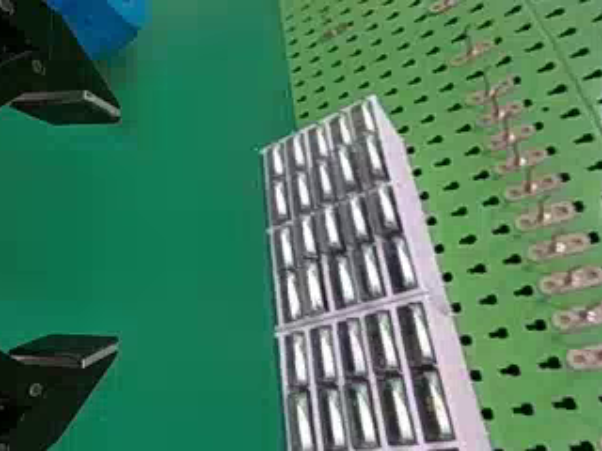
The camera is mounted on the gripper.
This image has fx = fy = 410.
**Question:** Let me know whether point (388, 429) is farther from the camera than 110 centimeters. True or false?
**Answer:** False.

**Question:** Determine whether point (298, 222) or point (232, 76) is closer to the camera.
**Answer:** point (298, 222)

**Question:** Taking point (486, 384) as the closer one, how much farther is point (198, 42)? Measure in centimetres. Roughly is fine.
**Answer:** 11

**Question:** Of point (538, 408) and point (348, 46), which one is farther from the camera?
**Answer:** point (348, 46)

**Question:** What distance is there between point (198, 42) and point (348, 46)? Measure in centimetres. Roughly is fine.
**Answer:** 40

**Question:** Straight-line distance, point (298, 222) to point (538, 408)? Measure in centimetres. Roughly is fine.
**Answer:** 41

